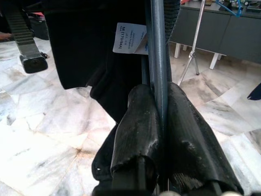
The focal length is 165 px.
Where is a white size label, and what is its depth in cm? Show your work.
Pixel: (130, 38)
Opposite edges: (130, 53), (131, 23)
Size in pixels = √((131 - 130)² + (53 - 23)²) = 30 px
Actual size ≈ 2.1 cm
Distance from the camera = focal length × actual size / size in pixels = 165 × 2.1 / 30 = 11.6 cm
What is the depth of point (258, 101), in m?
1.285
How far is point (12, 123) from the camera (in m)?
1.148
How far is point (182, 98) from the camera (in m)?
0.071
